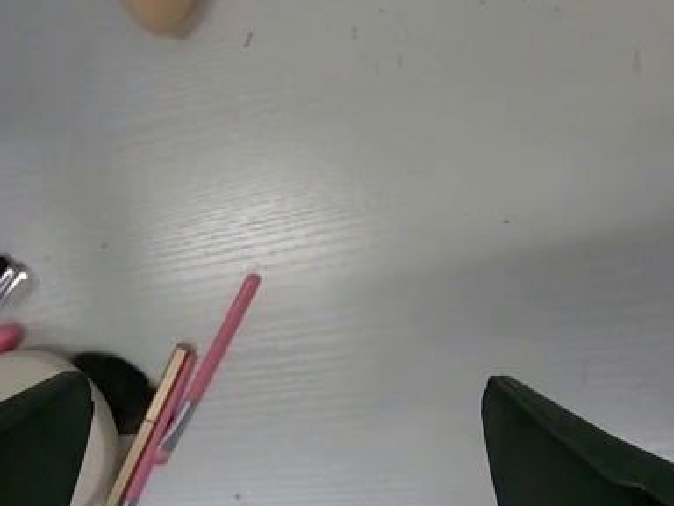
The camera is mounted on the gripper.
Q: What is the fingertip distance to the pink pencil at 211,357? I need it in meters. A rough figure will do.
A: Approximately 0.18 m.
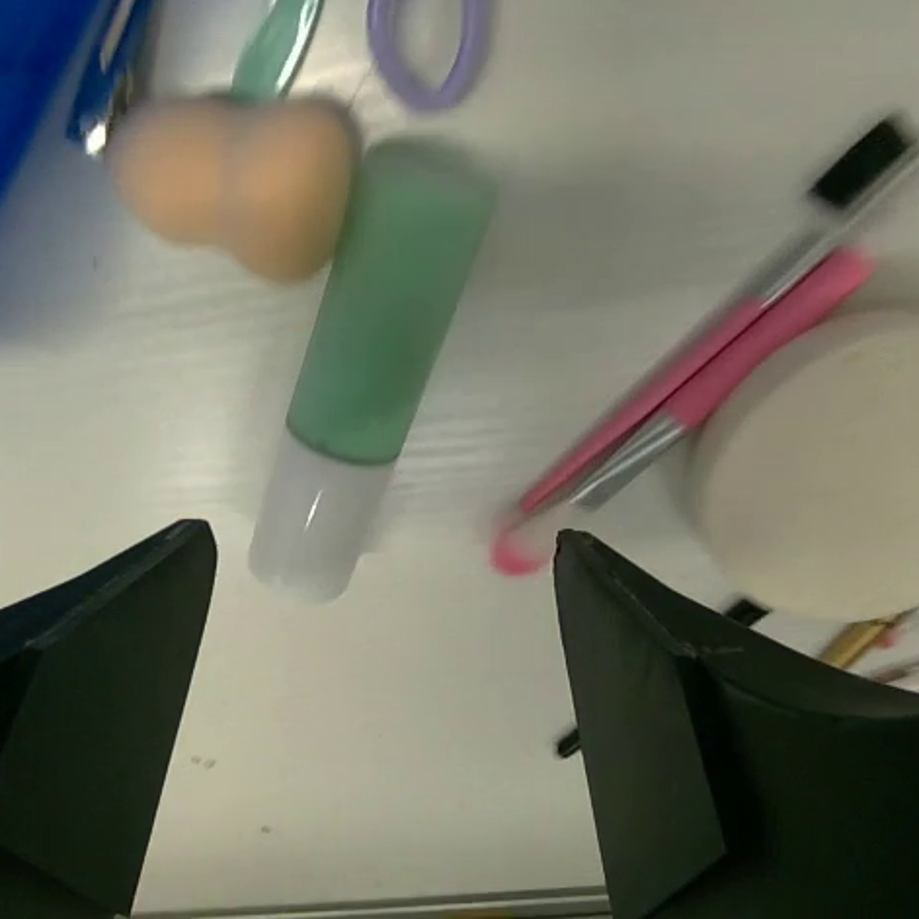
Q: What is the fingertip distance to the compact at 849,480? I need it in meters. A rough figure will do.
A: Approximately 0.13 m.
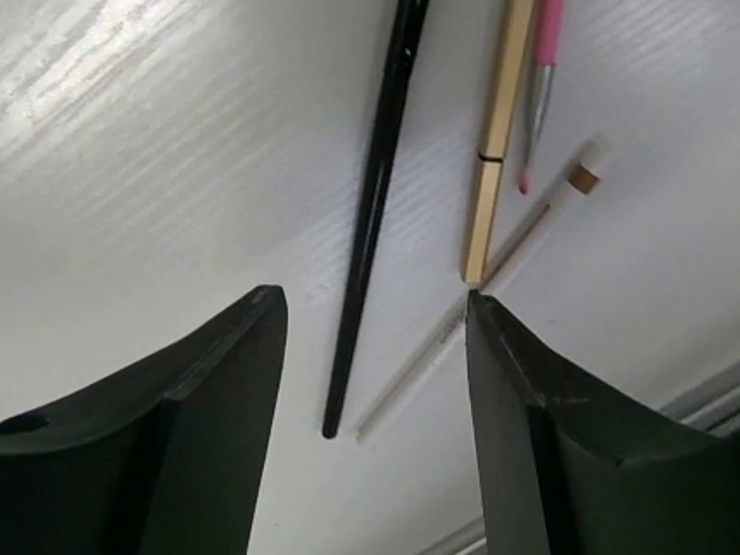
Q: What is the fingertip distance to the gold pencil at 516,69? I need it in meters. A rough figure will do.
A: Approximately 0.07 m.
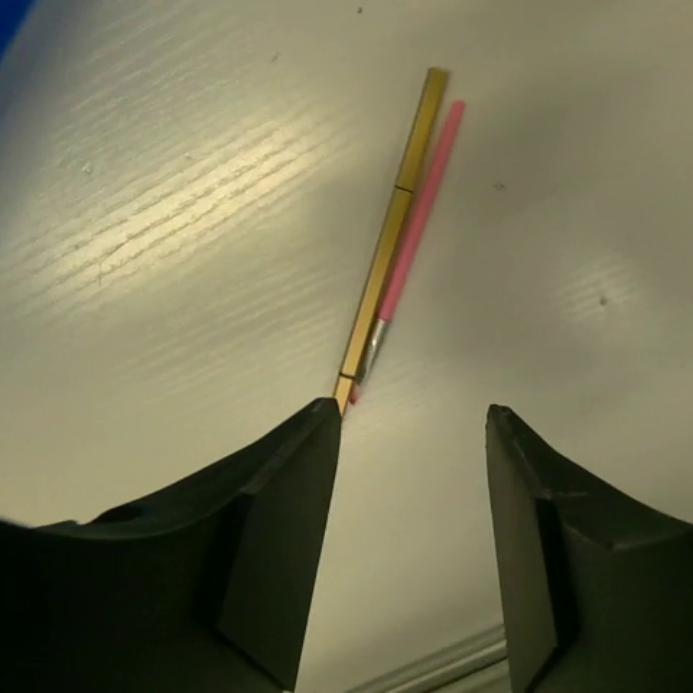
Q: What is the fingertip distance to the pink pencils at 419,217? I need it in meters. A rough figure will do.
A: Approximately 0.08 m.
